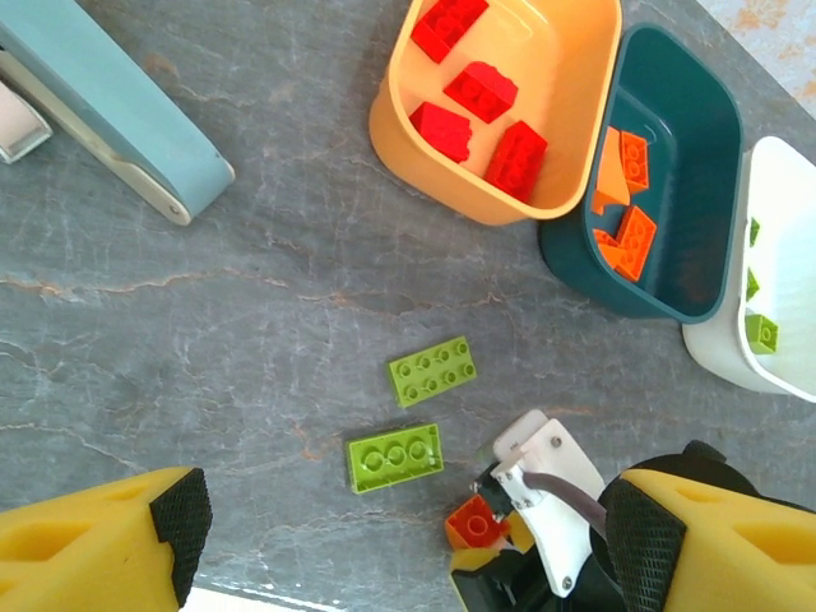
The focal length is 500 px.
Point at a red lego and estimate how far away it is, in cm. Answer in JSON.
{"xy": [517, 160], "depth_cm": 39.1}
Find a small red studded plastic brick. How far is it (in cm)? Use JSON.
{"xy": [486, 92], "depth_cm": 37.9}
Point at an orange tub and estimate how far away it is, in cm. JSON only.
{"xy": [551, 45], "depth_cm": 45.0}
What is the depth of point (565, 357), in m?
0.415
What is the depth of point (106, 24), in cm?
29.3
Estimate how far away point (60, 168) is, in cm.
27.3
